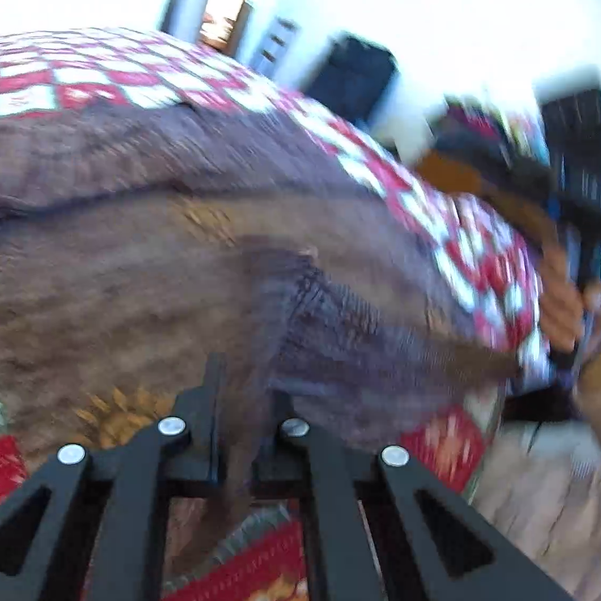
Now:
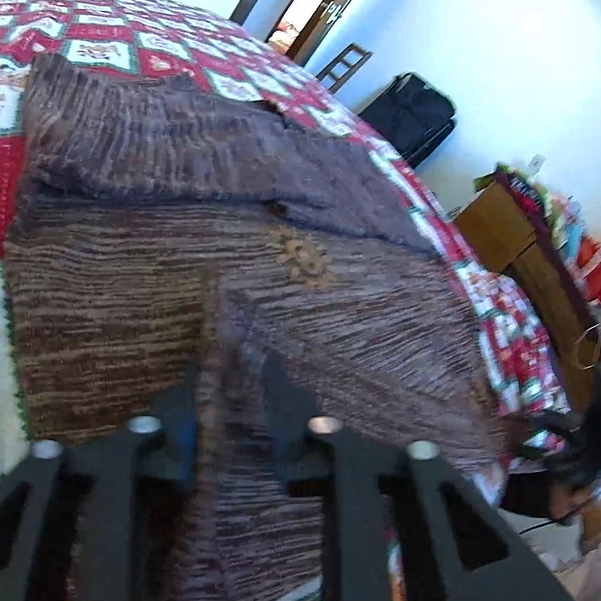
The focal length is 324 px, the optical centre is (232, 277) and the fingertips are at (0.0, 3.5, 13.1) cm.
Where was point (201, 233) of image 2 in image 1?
[111, 222]
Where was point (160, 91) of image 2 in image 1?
[74, 121]
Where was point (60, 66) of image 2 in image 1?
out of view
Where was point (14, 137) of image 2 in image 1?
out of view
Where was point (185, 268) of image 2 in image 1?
[100, 250]
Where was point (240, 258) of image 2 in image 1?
[146, 233]
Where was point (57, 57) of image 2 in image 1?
out of view
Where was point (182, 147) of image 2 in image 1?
[94, 160]
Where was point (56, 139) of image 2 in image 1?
out of view
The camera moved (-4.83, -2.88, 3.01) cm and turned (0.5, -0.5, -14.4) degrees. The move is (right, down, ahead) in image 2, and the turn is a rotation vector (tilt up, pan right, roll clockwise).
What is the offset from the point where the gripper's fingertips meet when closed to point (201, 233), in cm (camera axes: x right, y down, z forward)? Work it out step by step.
Same point in image 1: (111, 222)
Lens distortion: too large to triangulate
Depth by eye ≈ 16.4 cm
Right of the camera = (x − centre x) × depth / focal length = (201 − 232) × 16.4 / 324 = -1.6 cm
Down from the camera = (y − centre y) × depth / focal length = (233 − 277) × 16.4 / 324 = -2.2 cm
From the fingertips = (right, down, depth) − fingertips = (-1.6, -2.2, 16.4) − (0.0, 3.5, 13.1) = (-1.6, -5.7, 3.3) cm
Would closing now pinch that exact spot? no
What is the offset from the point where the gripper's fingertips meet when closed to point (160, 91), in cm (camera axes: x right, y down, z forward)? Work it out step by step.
Same point in image 1: (74, 121)
Lens distortion: too large to triangulate
Depth by eye ≈ 24.5 cm
Right of the camera ≈ -6.3 cm
Down from the camera ≈ -16.3 cm
From the fingertips = (right, down, depth) − fingertips = (-6.3, -16.3, 24.5) − (0.0, 3.5, 13.1) = (-6.3, -19.8, 11.4) cm
Would closing now pinch that exact spot? no
